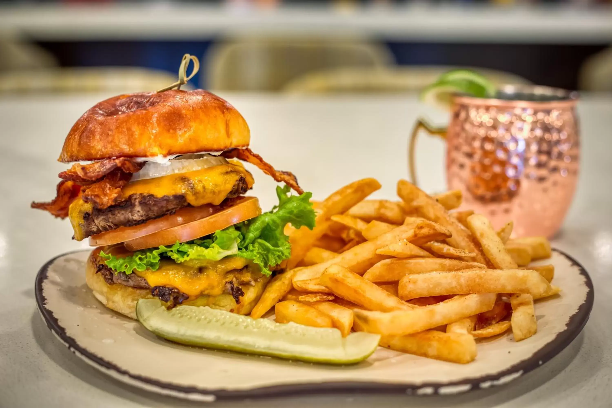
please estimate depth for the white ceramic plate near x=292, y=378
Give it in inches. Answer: Looks like 17.1 in.
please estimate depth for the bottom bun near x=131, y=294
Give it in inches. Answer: Looks like 20.4 in.
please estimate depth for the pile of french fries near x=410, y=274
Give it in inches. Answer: Looks like 20.0 in.
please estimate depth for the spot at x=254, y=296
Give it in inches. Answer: Looks like 21.0 in.
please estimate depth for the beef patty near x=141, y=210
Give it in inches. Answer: Looks like 20.1 in.
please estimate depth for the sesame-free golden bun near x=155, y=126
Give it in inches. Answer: Looks like 19.9 in.
